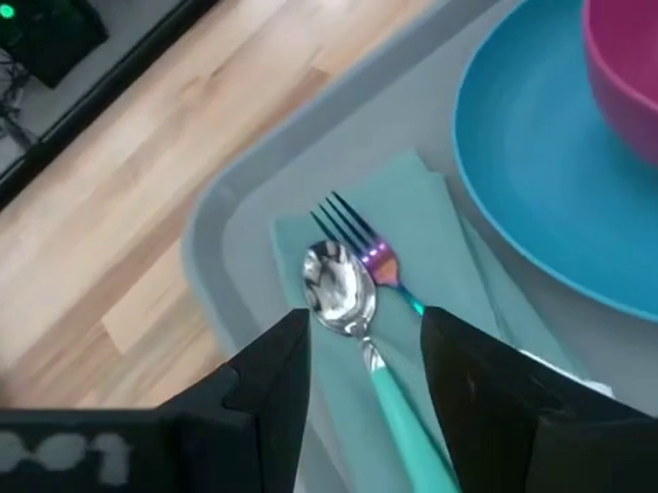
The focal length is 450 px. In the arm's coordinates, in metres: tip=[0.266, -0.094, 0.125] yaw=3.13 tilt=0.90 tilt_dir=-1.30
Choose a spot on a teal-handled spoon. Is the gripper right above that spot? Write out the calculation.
Teal-handled spoon: pixel (354, 308)
Spot straight below the gripper: (439, 410)
Gap right in the image: about -0.041 m
Gap up in the image: about 0.057 m
Image right, in the arm's axes = (cos(yaw), sin(yaw)) = (cos(3.13), sin(3.13)) = (-1.000, 0.012)
Image up, in the arm's axes = (-sin(yaw), cos(yaw)) = (-0.012, -1.000)
Move = gap right * image right + gap up * image up = -0.041 * (-1.000, 0.012) + 0.057 * (-0.012, -1.000) = (0.040, -0.057) m
New position = tip + move = (0.266, -0.094) + (0.040, -0.057) = (0.306, -0.151) m
Distance to move = sqrt(0.040^2 + (-0.057)^2) = 0.070 m
Lined up (within 0.02 m)? 0.070 >= 0.02, so no
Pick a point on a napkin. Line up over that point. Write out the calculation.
Napkin: pixel (436, 206)
Spot straight below the gripper: (439, 410)
Gap right in the image: about 0.013 m
Gap up in the image: about 0.118 m
Image right, in the arm's axes = (cos(yaw), sin(yaw)) = (cos(3.13), sin(3.13)) = (-1.000, 0.012)
Image up, in the arm's axes = (-sin(yaw), cos(yaw)) = (-0.012, -1.000)
Move = gap right * image right + gap up * image up = 0.013 * (-1.000, 0.012) + 0.118 * (-0.012, -1.000) = (-0.014, -0.118) m
New position = tip + move = (0.266, -0.094) + (-0.014, -0.118) = (0.252, -0.212) m
Distance to move = sqrt((-0.014)^2 + (-0.118)^2) = 0.119 m
Already lined up (within 0.02 m)? 0.119 >= 0.02, so no
